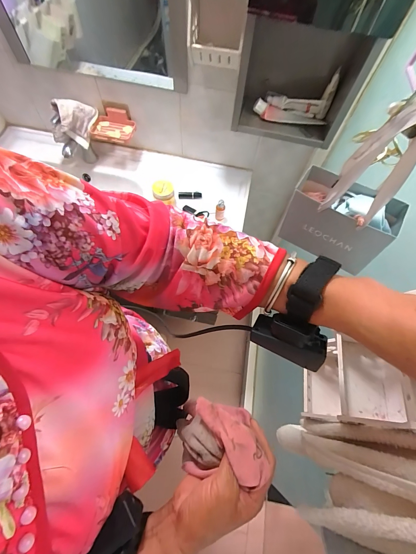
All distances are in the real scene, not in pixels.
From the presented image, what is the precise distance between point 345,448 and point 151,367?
256 mm

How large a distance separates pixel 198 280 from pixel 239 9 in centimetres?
58.6

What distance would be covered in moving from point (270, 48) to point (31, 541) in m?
0.798

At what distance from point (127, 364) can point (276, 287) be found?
0.584 ft

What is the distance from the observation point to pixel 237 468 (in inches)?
9.93

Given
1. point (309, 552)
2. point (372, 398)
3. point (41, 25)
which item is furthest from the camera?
point (309, 552)

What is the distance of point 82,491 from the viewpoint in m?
0.210

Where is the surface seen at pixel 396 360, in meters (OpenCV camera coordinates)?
(0.140, 0.062, 0.191)

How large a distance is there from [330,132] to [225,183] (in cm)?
38.1

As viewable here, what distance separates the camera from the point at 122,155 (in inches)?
36.17

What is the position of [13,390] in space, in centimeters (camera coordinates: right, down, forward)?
(-13.3, 7.8, 17.6)

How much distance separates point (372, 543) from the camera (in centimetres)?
29.3

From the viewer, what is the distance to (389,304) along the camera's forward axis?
195 millimetres

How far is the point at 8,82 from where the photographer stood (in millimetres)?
756

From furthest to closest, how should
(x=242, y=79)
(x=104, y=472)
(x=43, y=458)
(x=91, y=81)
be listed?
1. (x=91, y=81)
2. (x=242, y=79)
3. (x=104, y=472)
4. (x=43, y=458)

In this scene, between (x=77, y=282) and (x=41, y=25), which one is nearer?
(x=77, y=282)

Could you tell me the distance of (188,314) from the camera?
103.5 cm

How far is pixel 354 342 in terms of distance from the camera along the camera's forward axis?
38.8 centimetres

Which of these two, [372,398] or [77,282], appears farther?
[372,398]

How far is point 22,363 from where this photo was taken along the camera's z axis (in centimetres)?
18.1

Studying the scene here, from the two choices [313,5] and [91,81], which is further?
[91,81]

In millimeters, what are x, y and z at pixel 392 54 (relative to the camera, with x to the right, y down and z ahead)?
(367, -441, 509)

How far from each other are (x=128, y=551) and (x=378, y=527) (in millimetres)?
238
